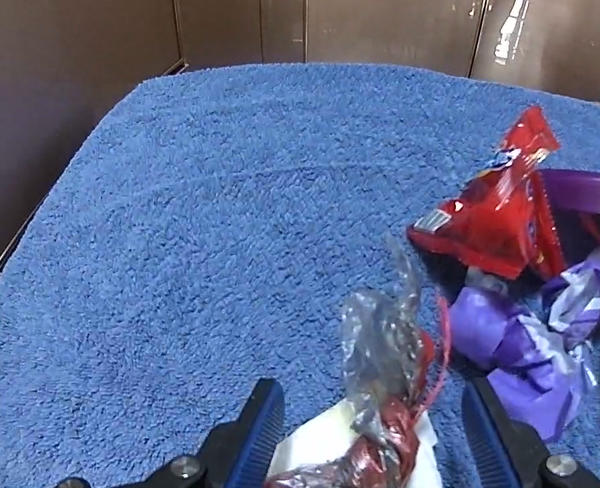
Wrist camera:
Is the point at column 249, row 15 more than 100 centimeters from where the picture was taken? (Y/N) N.
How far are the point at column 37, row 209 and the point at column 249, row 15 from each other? Just about 53.8 centimeters.
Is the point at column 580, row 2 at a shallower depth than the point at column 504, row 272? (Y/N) N.
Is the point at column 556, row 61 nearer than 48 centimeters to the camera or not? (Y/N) N.
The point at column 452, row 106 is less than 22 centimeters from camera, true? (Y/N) N.
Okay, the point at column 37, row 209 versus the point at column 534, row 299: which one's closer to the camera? The point at column 534, row 299 is nearer.
